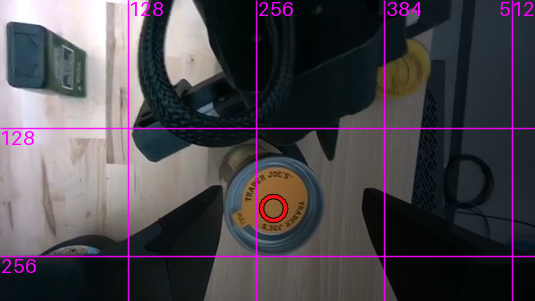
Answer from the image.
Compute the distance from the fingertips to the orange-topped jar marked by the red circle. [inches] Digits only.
0.9

